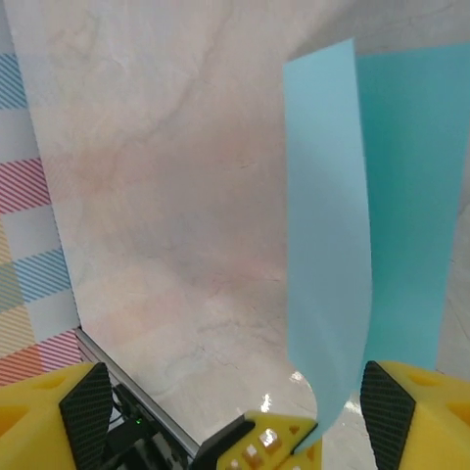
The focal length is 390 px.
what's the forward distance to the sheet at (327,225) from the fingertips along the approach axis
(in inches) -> 5.1 inches
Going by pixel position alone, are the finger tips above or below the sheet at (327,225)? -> below
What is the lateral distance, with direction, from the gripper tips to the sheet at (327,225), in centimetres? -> right: 5.3 centimetres
